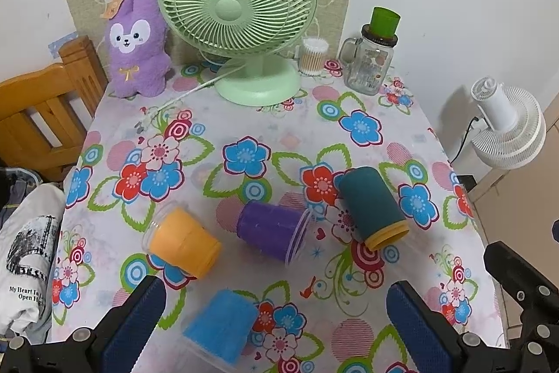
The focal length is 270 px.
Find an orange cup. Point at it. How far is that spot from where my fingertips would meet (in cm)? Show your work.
Where the fingertips would meet: pixel (273, 271), depth ≈ 13.1 cm
Orange cup: pixel (184, 241), depth ≈ 28.7 cm
Forward = object depth - fingertip depth = 28.7 - 13.1 = 15.6 cm
Right of the fingertips ≈ -10.1 cm
Down from the fingertips ≈ 1.0 cm
Total distance = √(forward² + right² + down²) = √(15.6² + (-10.1)² + 1.0²) = 18.6 cm
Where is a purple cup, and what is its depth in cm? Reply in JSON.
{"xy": [272, 231], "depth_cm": 29.5}
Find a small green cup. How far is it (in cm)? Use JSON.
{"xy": [385, 21], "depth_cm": 36.9}
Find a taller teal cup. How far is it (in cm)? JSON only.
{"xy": [373, 206], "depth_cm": 33.2}
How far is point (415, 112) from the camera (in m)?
0.50
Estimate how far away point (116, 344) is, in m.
0.07
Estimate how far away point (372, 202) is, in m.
0.34
